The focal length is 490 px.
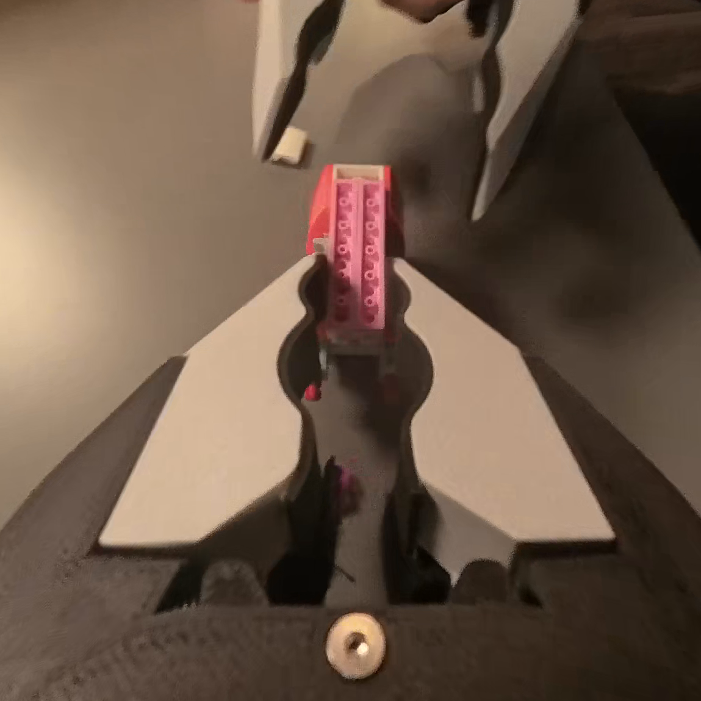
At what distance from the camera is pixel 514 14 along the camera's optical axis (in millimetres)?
135

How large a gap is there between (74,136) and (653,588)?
25.2cm

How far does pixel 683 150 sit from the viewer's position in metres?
0.325

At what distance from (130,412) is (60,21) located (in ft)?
0.851

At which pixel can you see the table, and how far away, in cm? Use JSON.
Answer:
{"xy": [30, 233], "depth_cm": 19.5}

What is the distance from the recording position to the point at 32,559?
6.5 centimetres

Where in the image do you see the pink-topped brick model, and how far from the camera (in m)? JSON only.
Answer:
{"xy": [357, 246], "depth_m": 0.141}

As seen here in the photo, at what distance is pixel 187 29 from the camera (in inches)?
9.43

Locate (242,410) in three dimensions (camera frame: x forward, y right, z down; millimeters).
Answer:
(85, -18, 9)

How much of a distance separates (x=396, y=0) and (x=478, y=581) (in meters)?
0.215

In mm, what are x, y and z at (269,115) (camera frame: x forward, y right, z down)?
(145, -24, -73)

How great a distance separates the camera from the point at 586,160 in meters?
0.216

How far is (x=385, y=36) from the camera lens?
24.3 centimetres

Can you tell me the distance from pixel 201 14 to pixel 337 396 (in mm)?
216

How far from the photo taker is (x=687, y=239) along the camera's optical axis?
20.2cm

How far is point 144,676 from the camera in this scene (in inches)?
2.02
